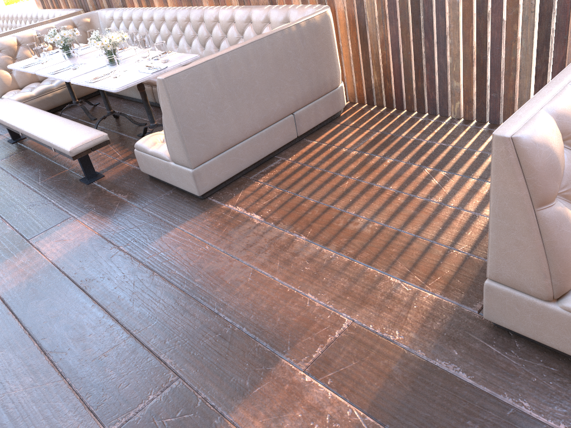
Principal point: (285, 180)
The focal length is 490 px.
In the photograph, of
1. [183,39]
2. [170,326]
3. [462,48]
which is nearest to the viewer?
[170,326]

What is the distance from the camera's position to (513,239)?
167 centimetres

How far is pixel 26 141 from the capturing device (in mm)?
5026

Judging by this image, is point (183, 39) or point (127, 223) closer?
point (127, 223)

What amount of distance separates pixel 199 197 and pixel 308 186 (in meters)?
0.74

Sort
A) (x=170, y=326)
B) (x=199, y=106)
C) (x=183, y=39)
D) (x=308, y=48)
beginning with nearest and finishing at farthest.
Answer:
(x=170, y=326), (x=199, y=106), (x=308, y=48), (x=183, y=39)

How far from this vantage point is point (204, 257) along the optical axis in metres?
2.71

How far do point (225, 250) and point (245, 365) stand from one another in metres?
0.83

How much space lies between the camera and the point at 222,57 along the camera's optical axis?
3.11 meters

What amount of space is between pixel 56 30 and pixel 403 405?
495 centimetres

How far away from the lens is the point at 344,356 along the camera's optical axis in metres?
1.96

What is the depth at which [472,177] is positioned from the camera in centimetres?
292

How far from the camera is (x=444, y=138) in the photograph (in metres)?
3.41

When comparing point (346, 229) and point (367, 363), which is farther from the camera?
point (346, 229)

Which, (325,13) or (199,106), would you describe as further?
(325,13)

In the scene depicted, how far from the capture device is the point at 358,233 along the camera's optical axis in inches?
104

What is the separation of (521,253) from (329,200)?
1.43m

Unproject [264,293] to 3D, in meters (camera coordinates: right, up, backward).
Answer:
(-0.10, -0.54, -2.37)

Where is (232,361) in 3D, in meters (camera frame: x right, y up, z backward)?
(-0.22, -0.75, -2.05)

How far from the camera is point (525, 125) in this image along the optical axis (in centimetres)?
154

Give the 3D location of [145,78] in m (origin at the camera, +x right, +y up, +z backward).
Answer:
(-1.05, 0.77, -3.69)

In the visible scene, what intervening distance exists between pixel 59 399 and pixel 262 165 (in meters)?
1.99

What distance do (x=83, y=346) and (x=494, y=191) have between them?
6.22 feet
